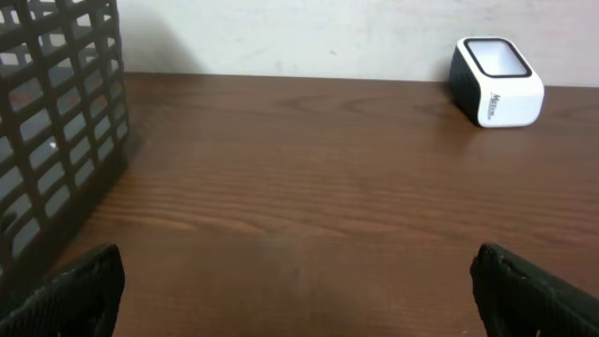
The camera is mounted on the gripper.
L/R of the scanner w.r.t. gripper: right
